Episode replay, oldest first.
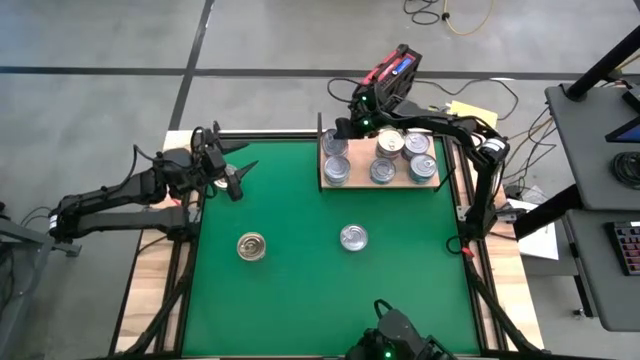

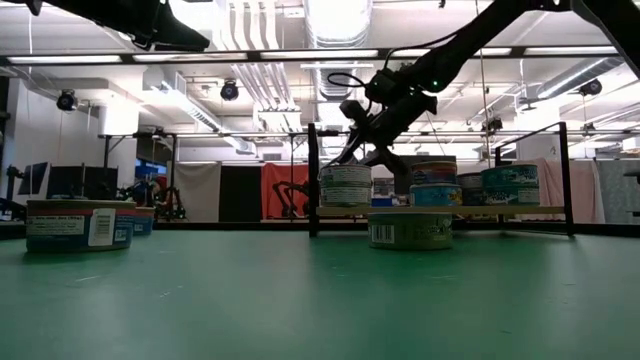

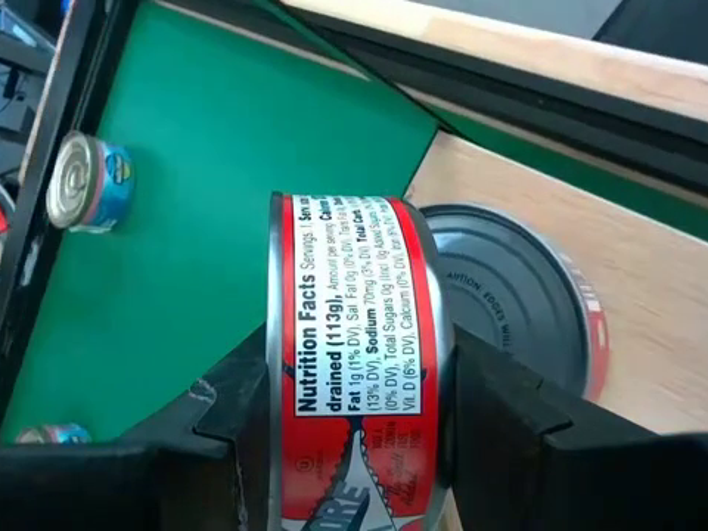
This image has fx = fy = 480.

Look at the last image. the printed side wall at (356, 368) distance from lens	8.1 centimetres
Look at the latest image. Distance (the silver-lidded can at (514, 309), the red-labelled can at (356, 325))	7.1 centimetres
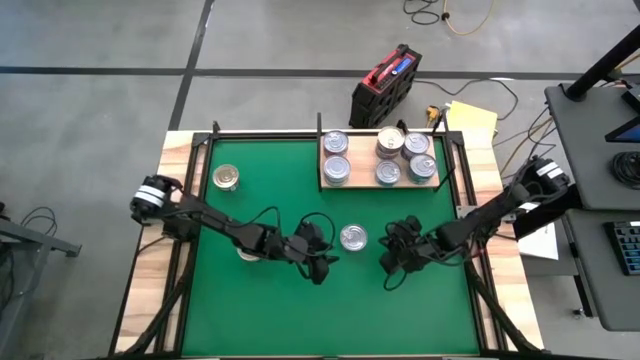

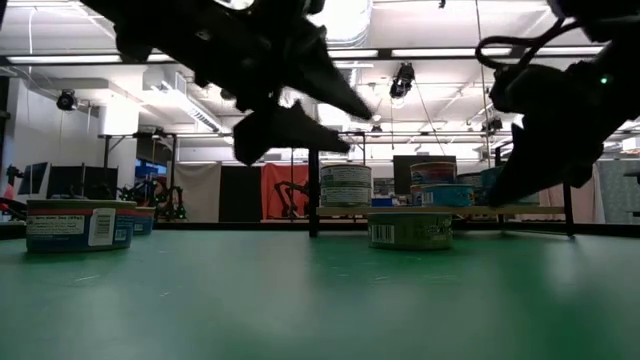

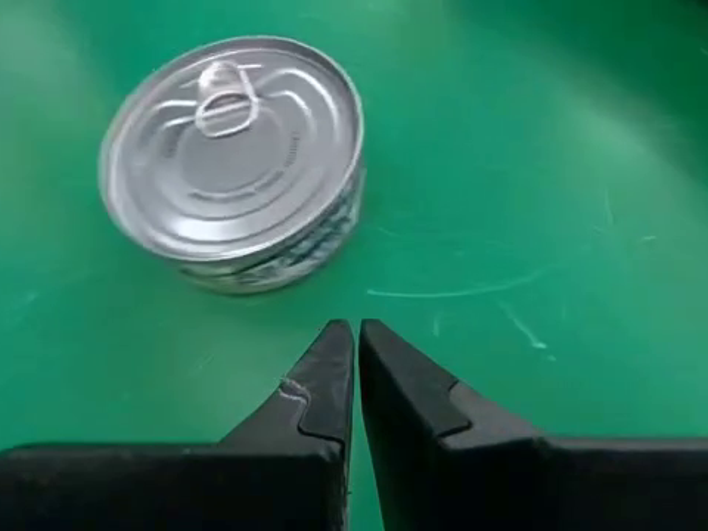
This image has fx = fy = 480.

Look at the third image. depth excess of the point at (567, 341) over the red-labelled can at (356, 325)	4.7 centimetres
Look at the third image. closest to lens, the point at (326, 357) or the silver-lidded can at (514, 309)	The point at (326, 357)
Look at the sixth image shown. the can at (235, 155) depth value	14.7 centimetres
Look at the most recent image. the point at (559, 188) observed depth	16.9 centimetres
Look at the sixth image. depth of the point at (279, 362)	15.5 centimetres
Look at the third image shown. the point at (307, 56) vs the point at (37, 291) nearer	The point at (307, 56)
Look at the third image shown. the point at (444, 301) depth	9.1 centimetres
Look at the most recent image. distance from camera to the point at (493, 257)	16.2 centimetres
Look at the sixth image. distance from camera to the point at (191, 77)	16.0 centimetres
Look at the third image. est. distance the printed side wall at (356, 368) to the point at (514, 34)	19.9 centimetres
